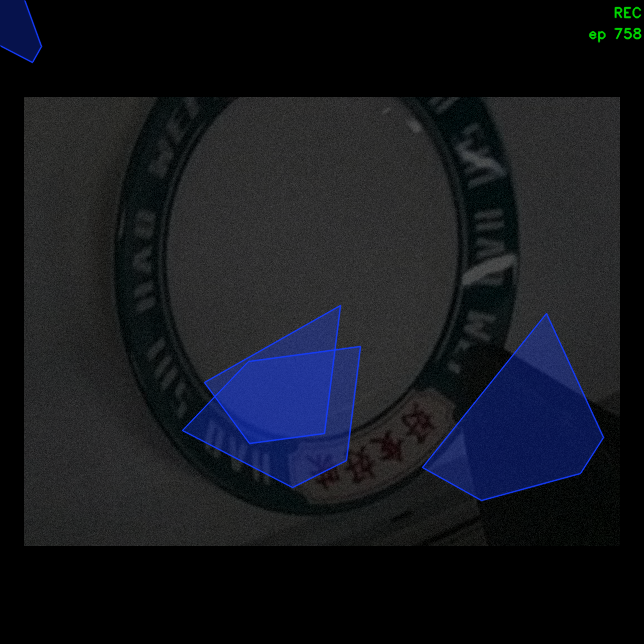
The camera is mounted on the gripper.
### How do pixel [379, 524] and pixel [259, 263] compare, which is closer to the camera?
pixel [259, 263]

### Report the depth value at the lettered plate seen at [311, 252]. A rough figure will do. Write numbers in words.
thirty-five centimetres

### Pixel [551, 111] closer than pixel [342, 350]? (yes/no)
no

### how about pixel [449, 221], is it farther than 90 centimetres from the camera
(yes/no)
no

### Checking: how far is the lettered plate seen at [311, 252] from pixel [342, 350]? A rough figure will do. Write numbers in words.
four centimetres

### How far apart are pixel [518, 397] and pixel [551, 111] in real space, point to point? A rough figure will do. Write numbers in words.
thirty-six centimetres

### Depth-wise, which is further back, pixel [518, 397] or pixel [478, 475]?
pixel [478, 475]

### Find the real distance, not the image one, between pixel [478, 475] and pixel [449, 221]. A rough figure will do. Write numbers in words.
twenty-six centimetres

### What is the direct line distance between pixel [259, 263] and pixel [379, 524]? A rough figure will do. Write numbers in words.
fourteen centimetres

